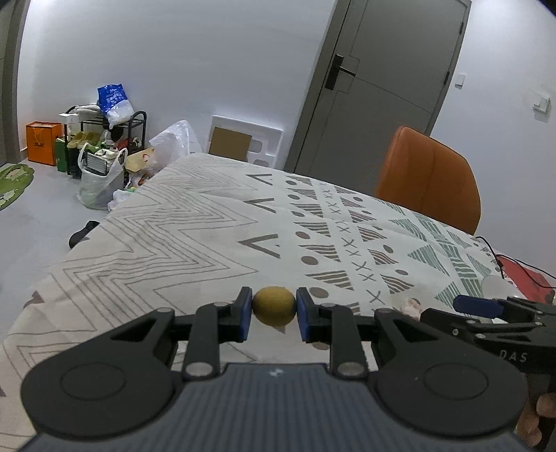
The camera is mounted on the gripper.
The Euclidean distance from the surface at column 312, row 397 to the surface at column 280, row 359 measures 13.2 centimeters.
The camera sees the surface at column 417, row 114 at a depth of 142.8 centimeters.
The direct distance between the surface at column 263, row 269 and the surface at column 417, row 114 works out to 174.4 centimeters.
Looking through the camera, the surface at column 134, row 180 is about 141.4 centimeters away.
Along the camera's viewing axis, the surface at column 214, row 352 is 6.8 centimeters out.
